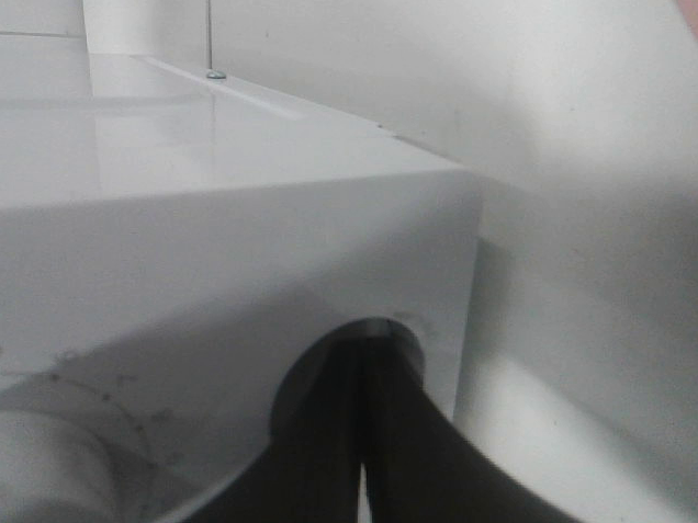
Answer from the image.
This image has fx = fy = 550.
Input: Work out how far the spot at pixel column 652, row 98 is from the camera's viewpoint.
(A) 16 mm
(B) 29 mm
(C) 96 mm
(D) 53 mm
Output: C
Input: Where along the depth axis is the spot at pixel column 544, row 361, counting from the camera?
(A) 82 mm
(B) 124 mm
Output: B
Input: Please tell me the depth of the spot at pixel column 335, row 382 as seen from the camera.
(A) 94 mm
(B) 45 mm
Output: A
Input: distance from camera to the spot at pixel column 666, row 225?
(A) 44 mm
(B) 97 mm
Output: B
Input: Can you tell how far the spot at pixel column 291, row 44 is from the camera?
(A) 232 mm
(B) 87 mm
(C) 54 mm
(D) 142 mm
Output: A
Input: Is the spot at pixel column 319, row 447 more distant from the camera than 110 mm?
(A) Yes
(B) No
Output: B
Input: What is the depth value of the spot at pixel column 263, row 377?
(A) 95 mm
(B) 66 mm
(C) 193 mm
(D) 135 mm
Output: A
